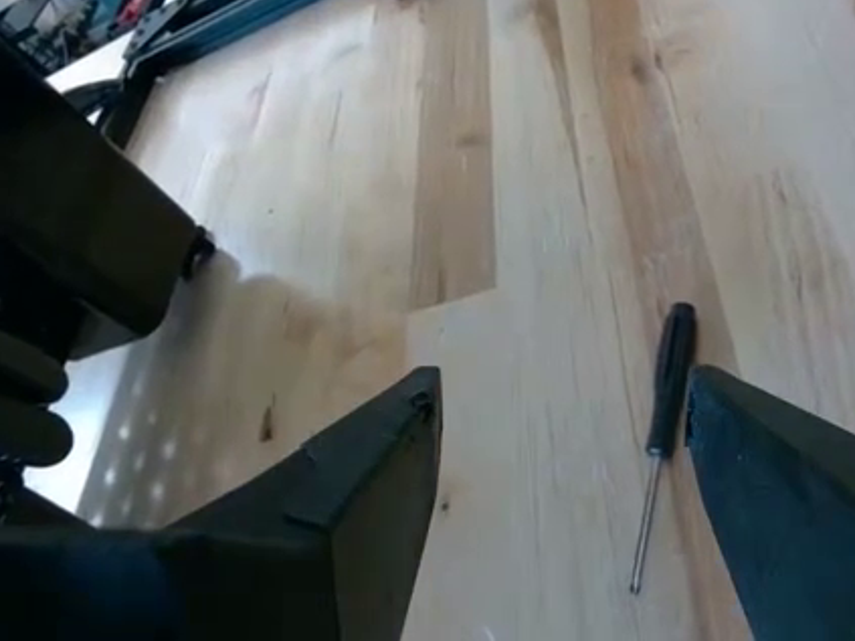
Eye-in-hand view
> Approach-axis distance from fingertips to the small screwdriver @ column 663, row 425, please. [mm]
89
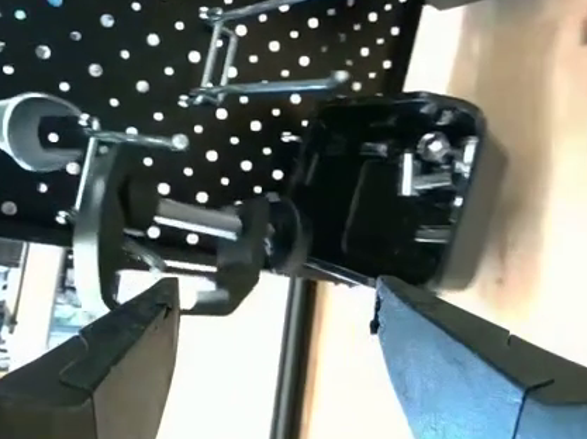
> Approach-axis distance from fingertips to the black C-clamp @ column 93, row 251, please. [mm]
59
